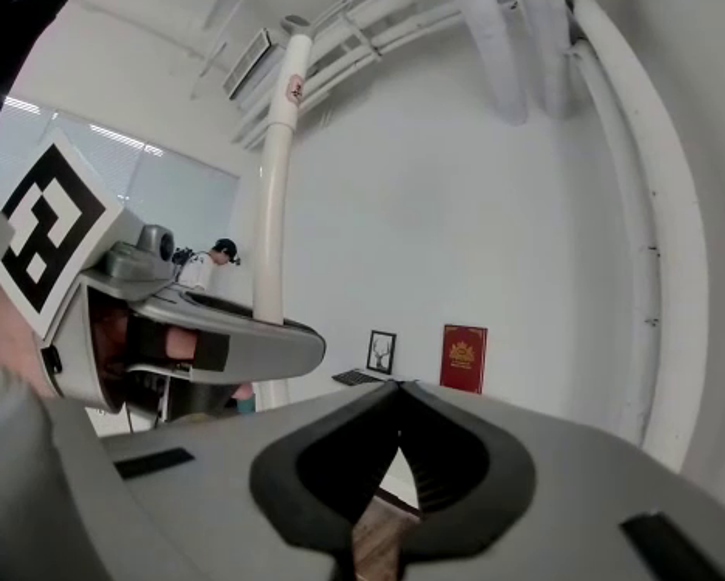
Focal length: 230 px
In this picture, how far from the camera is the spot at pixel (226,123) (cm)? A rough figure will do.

Approximately 214 centimetres.

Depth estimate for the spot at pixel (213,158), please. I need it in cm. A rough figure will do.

Close to 215 centimetres.

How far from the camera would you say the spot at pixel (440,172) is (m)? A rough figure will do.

Depth: 1.01 metres.

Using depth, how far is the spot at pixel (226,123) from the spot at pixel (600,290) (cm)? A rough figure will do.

They're about 341 centimetres apart.

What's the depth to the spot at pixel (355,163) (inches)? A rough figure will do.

Roughly 56 inches from the viewpoint.

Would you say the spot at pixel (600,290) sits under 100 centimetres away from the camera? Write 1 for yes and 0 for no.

1

